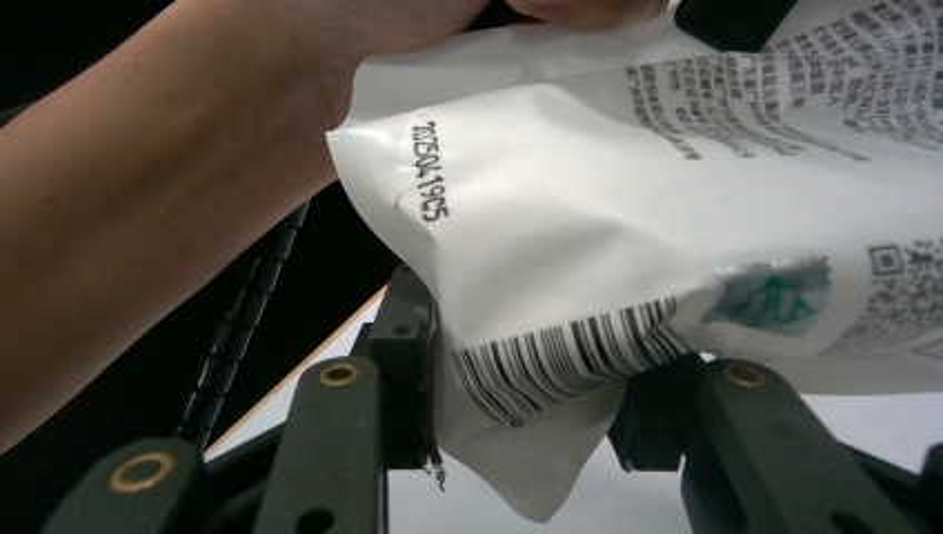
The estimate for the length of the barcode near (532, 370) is 33 millimetres.
